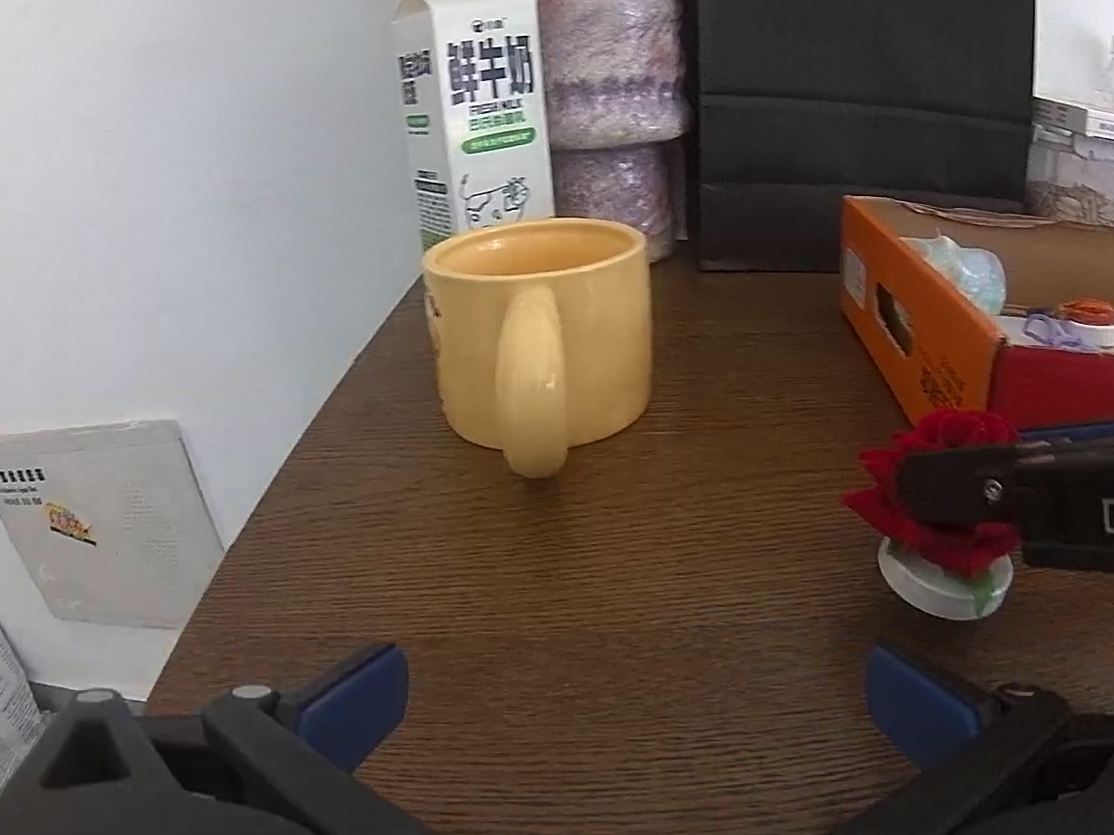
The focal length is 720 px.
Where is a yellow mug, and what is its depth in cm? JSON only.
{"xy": [537, 310], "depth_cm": 24.4}
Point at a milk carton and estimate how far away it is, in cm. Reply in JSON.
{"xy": [467, 35], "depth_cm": 36.5}
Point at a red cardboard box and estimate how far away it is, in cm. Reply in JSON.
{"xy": [940, 354], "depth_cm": 26.0}
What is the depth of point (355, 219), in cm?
58.8
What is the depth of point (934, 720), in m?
0.102
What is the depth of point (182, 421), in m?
0.689
